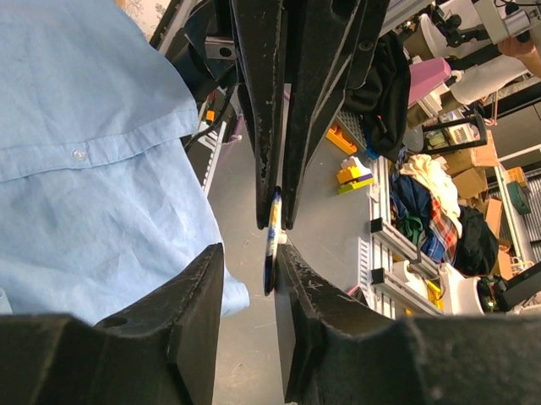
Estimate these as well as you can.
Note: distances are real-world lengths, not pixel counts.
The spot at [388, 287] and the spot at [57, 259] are 55.9 centimetres apart.
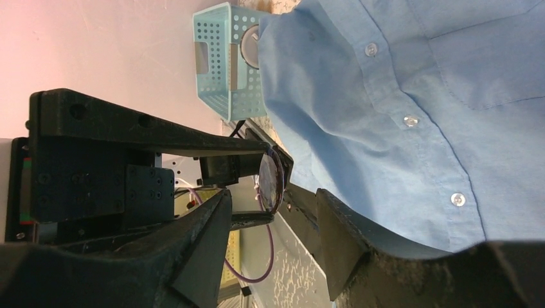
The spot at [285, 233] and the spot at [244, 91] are 29.1 centimetres apart.
